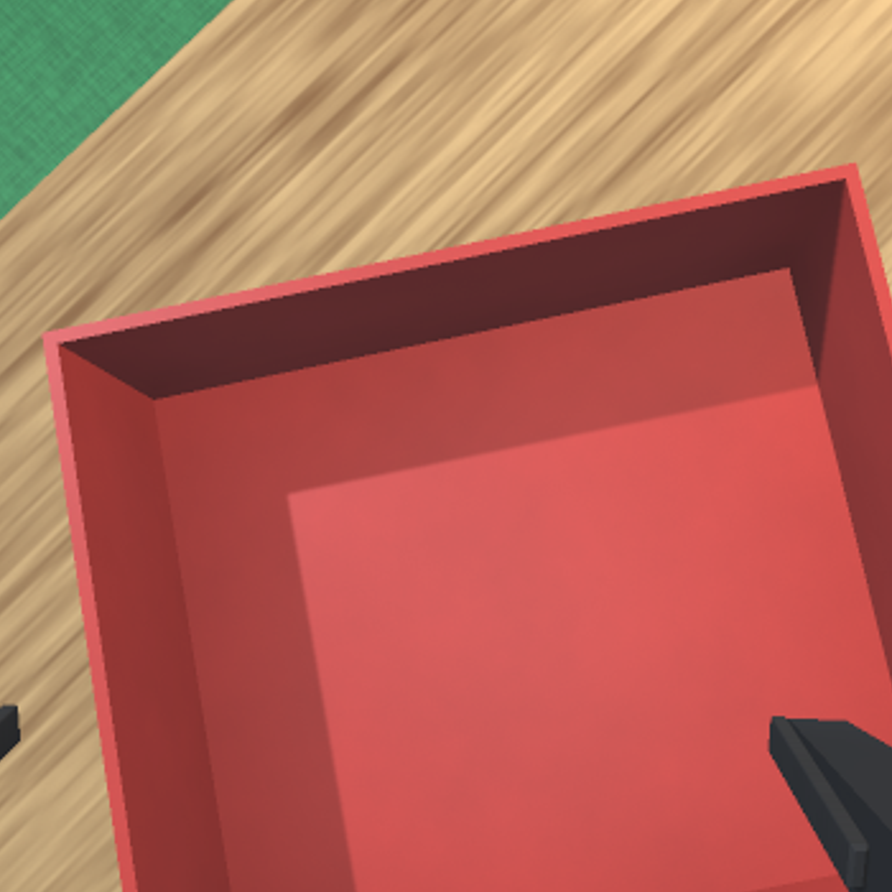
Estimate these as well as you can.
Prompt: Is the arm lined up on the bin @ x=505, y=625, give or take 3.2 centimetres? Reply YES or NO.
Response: NO

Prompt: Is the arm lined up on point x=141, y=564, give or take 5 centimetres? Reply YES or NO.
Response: NO

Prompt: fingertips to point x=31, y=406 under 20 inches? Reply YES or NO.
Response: YES

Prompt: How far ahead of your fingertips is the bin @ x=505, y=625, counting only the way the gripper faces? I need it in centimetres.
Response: about 25.0 centimetres

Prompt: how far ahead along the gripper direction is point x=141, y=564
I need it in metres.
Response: about 0.228 metres

